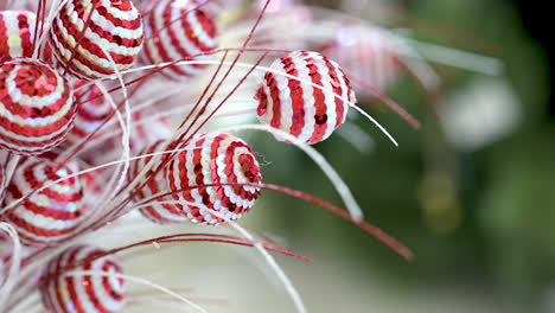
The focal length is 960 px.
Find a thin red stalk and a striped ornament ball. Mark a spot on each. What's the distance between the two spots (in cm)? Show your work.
Thin red stalk: pixel (324, 206), depth ≈ 28.1 cm
Striped ornament ball: pixel (304, 96), depth ≈ 28.3 cm
Gap across the image ≈ 3.3 cm
Depth gap = 28.3 − 28.1 = 0.2 cm
Distance = √(gap across the image² + depth gap²) = √(3.3² + 0.2²) = 3.3 cm
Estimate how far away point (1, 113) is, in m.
0.275
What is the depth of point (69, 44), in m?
0.281
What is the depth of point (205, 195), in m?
0.289
